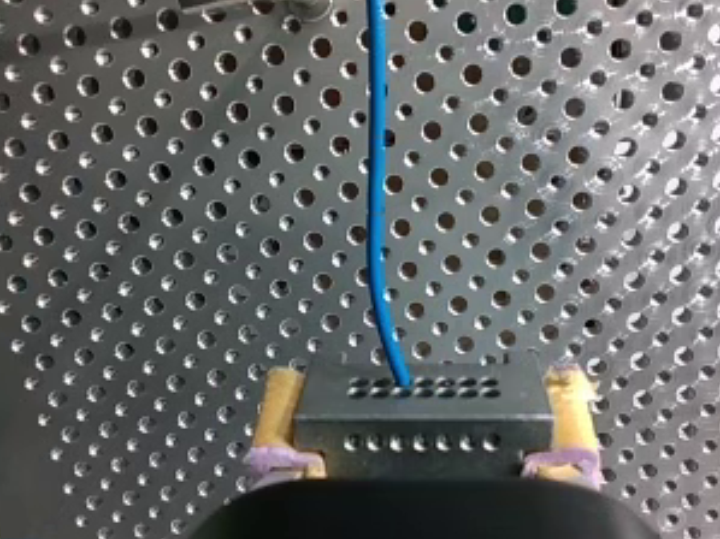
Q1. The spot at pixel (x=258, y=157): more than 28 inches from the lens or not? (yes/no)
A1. No

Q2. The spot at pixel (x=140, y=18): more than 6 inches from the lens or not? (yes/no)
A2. Yes

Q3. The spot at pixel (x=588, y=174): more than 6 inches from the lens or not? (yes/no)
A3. Yes

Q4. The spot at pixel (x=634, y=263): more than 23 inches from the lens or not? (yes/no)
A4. No

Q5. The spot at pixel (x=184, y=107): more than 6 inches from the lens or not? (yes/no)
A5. Yes

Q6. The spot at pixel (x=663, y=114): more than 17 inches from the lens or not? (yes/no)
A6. No

